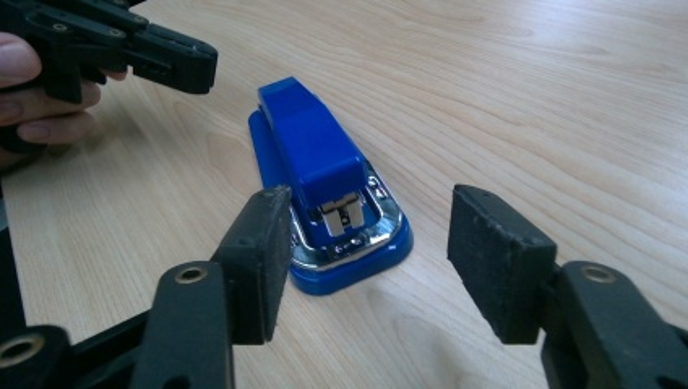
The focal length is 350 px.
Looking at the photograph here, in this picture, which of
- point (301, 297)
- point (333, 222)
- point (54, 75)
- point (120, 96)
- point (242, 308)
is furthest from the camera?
point (120, 96)

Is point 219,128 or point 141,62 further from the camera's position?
point 219,128

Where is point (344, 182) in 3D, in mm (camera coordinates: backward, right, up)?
(-121, 1, 4)

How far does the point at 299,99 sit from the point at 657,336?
0.140 meters

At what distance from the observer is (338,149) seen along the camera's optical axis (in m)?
0.123

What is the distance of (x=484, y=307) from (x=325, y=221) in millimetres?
65

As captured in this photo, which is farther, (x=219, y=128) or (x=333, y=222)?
(x=219, y=128)

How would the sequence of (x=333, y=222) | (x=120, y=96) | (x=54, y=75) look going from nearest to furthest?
1. (x=333, y=222)
2. (x=54, y=75)
3. (x=120, y=96)

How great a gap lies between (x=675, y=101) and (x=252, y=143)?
0.243 m

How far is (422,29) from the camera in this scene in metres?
0.285

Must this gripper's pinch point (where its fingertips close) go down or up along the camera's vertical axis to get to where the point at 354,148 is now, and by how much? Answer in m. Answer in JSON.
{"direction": "up", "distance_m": 0.023}

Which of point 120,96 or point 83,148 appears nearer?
point 83,148

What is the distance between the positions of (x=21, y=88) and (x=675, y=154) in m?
0.340

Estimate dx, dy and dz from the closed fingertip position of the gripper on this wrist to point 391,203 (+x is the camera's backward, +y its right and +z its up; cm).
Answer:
(-4.5, 1.3, 0.2)

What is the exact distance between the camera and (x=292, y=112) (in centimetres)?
14.6

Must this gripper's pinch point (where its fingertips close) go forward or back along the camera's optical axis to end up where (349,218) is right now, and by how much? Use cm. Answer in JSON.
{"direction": "forward", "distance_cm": 2.2}

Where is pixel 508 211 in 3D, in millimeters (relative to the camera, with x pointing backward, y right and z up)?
(-83, 39, -4)

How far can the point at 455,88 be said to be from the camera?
9.04 inches

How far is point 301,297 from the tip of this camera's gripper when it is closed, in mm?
63

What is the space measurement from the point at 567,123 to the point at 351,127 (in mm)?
122

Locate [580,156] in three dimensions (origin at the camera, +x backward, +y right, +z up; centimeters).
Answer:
(-17.8, 12.0, 1.9)

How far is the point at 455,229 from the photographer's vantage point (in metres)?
0.099

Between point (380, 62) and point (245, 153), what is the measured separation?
123mm

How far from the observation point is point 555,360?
0.217ft

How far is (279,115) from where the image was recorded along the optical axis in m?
0.147

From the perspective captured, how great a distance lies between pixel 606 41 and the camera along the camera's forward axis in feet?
0.777

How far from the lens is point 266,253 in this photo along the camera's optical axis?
0.236 ft
